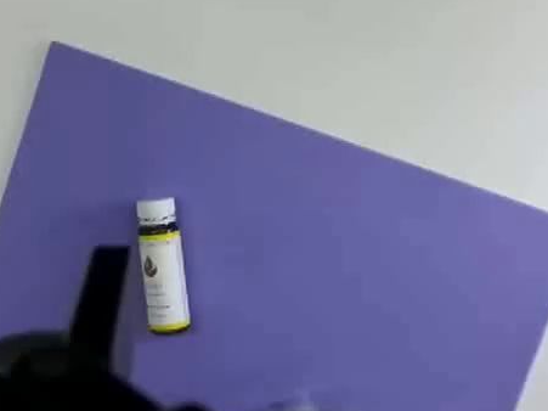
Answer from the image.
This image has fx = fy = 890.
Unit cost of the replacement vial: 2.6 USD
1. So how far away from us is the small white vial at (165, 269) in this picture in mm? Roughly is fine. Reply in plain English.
The scene depth at the small white vial at (165, 269) is 508 mm.
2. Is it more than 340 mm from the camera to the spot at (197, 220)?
Yes
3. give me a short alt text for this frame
Small labelled vial on a purple mat
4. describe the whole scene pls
A flat purple sheet sits at an angle on a pale grey-white surface and fills most of the view. A small white-capped vial with a yellow-edged white label lies on it, left of centre. A black, out-of-focus gripper part reaches in from the lower left, and there's a pale blurry patch at the bottom edge.
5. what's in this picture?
A small vial with a white cap and a white and yellow label lies on a purple sheet, with a dark blurry gripper part at the lower left.
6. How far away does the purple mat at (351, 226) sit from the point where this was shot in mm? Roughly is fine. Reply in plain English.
The camera's distance to the purple mat at (351, 226) comes out to 526 mm.
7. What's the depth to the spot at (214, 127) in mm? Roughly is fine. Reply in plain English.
The distance from the camera to the spot at (214, 127) is 519 mm.
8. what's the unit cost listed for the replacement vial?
It's listed at 2.6 USD.
